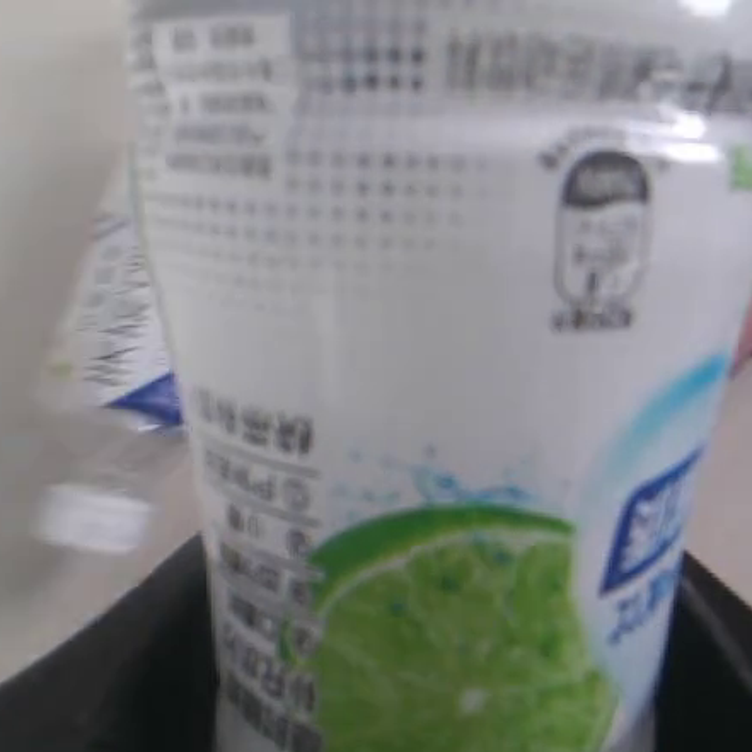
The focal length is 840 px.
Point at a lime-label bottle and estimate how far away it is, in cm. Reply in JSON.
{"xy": [456, 341], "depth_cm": 6.7}
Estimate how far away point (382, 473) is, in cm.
7.2
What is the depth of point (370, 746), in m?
0.080
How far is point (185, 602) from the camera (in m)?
0.094
